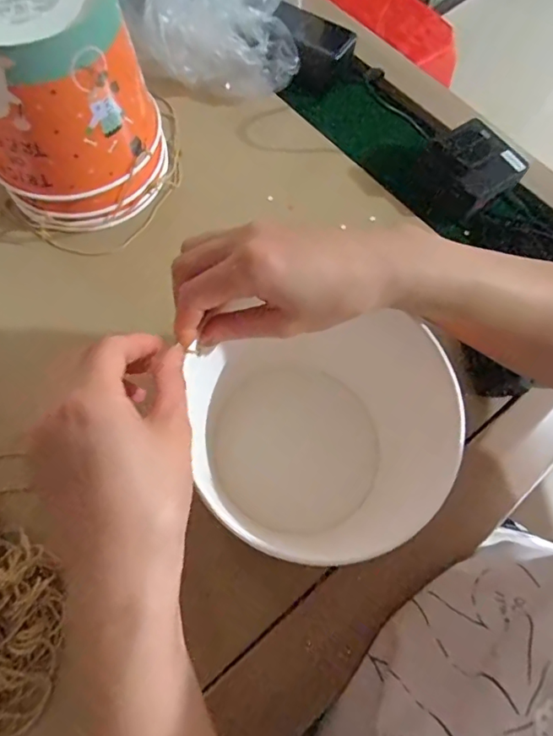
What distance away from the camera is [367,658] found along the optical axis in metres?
0.360

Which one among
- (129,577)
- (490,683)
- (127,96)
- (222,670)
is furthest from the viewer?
(127,96)

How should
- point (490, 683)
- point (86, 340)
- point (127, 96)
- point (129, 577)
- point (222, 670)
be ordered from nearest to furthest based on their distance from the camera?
point (129, 577)
point (490, 683)
point (222, 670)
point (127, 96)
point (86, 340)

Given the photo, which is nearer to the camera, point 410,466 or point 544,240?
point 410,466

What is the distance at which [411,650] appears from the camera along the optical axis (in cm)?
34.4

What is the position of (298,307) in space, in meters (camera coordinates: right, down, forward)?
(0.011, -0.032, 0.261)

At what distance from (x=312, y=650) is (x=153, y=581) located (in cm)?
19.7

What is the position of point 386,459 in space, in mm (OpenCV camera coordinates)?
(86, 71, 408)

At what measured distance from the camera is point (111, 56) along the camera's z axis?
1.164 feet

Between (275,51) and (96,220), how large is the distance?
10.16 inches

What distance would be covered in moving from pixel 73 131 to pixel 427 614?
1.430 ft

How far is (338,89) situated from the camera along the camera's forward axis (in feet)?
1.733

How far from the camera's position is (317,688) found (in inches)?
13.80

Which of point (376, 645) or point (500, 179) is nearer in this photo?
point (376, 645)

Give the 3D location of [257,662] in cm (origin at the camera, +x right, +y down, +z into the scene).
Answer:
(-1.4, 19.9, 35.5)

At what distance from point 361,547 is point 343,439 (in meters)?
0.081

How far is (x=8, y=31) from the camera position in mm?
314

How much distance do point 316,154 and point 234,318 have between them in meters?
0.306

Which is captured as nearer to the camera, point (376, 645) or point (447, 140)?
point (376, 645)

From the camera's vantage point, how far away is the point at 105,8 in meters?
0.340

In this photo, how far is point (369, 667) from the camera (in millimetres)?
357

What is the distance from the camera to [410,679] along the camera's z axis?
12.88 inches

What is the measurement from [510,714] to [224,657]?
0.177 meters
